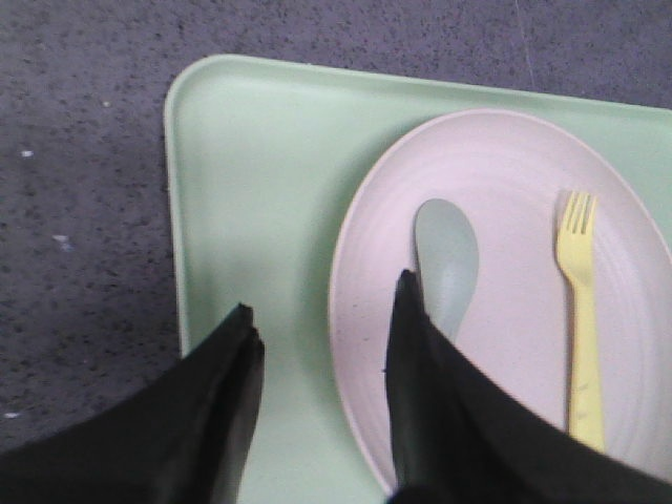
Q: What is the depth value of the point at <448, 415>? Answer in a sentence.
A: Looking through the camera, the point at <448, 415> is about 8.6 cm away.
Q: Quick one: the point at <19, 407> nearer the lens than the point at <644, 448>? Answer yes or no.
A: yes
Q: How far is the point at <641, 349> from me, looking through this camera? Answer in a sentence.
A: The depth at the point at <641, 349> is 31.8 cm.
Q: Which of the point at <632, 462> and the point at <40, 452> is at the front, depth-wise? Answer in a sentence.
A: Measured from the camera, the closer of the point at <632, 462> and the point at <40, 452> is the point at <40, 452>.
